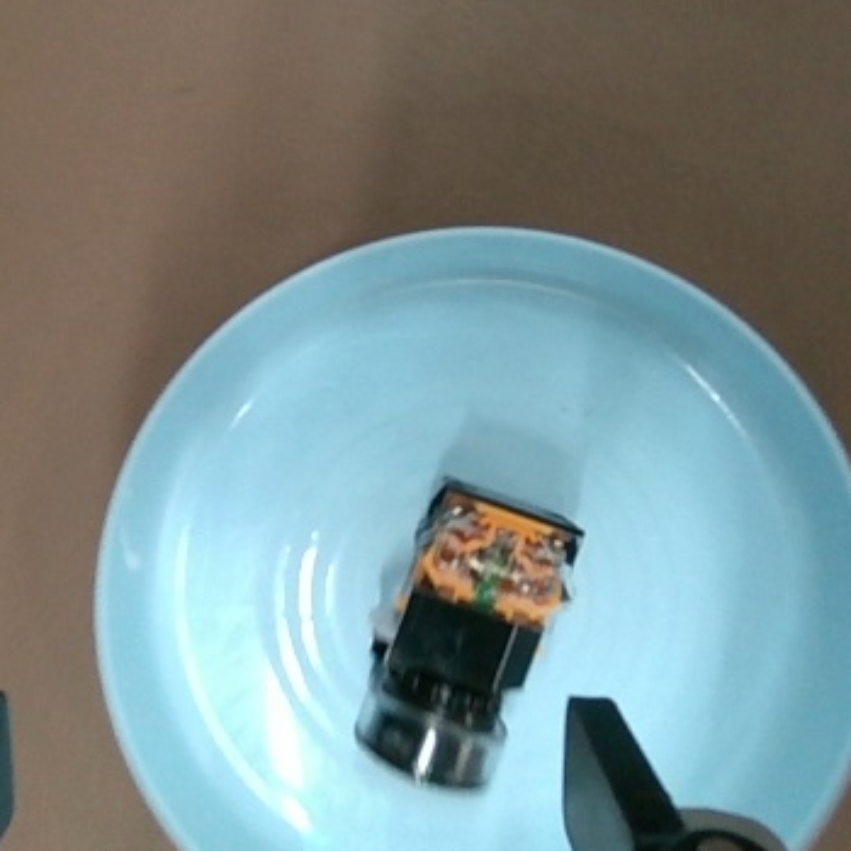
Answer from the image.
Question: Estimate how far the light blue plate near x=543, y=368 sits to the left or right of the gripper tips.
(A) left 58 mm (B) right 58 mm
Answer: B

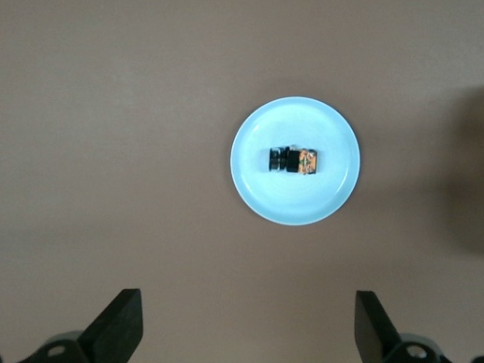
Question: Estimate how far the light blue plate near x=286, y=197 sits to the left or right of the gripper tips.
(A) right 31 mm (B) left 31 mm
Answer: A

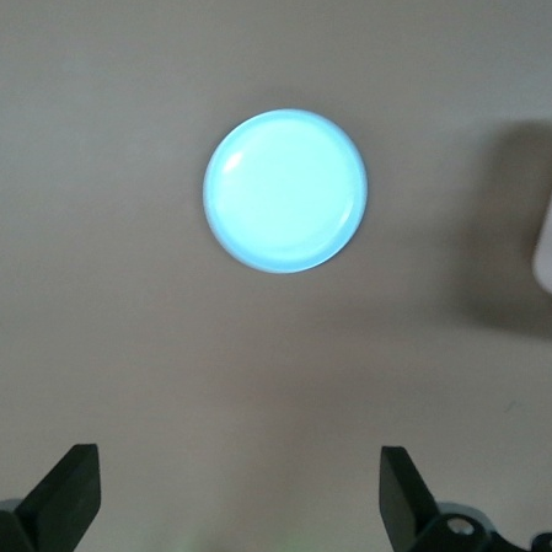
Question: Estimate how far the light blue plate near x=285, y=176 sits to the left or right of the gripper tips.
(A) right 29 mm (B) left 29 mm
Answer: A

